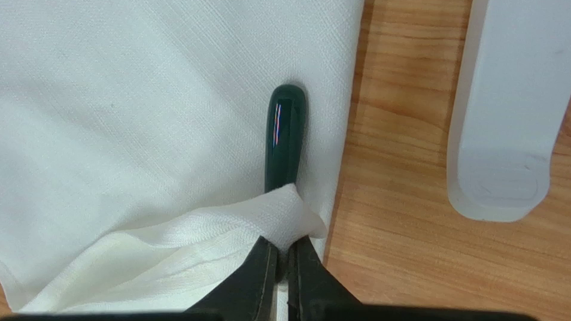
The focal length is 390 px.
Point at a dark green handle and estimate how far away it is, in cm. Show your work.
Location: (288, 106)
Endpoints: (266, 137), (301, 140)
Apparent size = √((301 - 266)² + (140 - 137)²) = 35 px
Actual size ≈ 1.5 cm
Depth = focal length × actual size / apparent size = 390 × 1.5 / 35 = 16.7 cm
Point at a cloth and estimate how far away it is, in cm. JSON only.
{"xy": [88, 85], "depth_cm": 18.6}
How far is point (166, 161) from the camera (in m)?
0.196
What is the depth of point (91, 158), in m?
0.209
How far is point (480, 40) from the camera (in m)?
0.114
